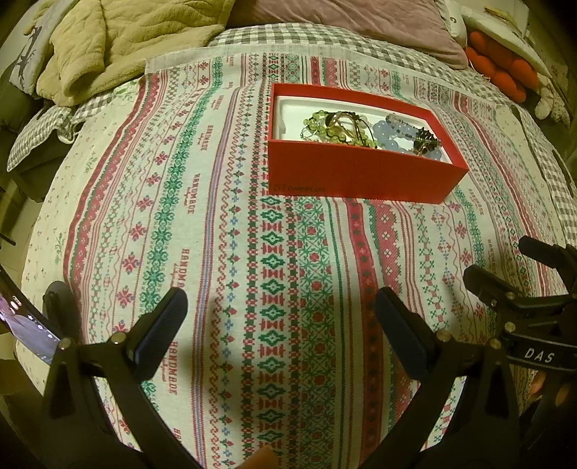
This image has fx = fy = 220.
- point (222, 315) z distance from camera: 136 mm
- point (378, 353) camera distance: 124 mm
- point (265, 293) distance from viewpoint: 144 mm
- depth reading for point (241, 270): 151 mm
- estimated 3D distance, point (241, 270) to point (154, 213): 93 mm
